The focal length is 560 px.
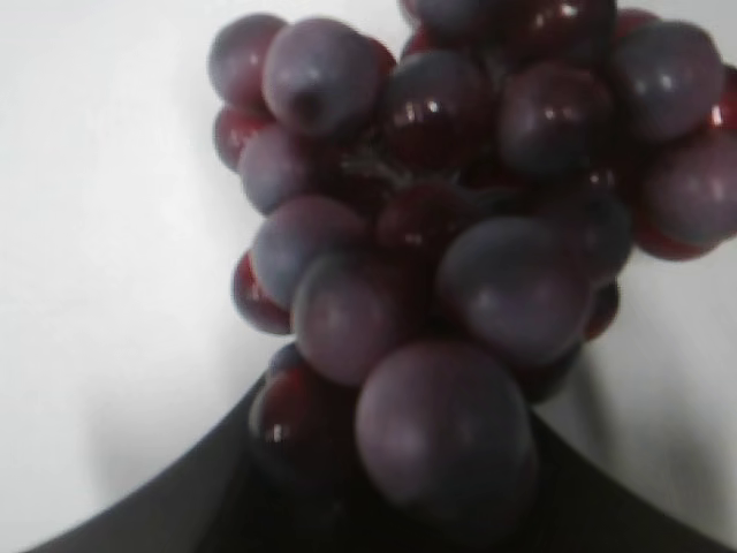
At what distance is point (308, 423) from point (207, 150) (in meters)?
0.070

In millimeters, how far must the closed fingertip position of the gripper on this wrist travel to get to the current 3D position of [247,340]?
36

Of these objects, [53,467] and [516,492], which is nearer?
[516,492]

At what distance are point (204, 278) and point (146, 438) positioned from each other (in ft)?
0.127

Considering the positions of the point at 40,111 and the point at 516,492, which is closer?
the point at 516,492

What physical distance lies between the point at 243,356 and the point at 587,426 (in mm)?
83

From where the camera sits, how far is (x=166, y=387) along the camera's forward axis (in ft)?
0.422

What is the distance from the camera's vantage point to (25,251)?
125mm

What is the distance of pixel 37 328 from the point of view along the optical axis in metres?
0.127

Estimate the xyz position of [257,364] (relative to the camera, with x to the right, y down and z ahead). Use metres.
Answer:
(-0.026, 0.025, 0.131)

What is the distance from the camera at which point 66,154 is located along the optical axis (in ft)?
0.408

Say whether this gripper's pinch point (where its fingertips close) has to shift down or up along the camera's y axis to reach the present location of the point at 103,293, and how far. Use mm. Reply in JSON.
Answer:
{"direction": "up", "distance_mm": 27}

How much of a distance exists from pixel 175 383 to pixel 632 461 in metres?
0.109

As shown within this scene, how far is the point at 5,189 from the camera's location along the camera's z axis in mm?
124

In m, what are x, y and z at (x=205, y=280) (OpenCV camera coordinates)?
(-0.037, 0.005, 0.127)

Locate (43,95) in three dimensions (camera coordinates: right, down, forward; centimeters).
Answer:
(-7.0, -3.5, 12.3)

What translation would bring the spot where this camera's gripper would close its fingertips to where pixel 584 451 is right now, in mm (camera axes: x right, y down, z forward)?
(49, 11, 17)

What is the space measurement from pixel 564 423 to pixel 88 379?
111 mm

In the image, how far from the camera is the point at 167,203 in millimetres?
126

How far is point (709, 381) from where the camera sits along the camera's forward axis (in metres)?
0.133

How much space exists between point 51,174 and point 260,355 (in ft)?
0.198

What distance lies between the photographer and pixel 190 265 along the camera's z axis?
12.7 centimetres

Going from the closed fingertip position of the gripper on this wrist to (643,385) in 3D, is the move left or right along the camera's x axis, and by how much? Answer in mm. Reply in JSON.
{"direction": "right", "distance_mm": 62}

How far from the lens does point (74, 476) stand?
129 mm
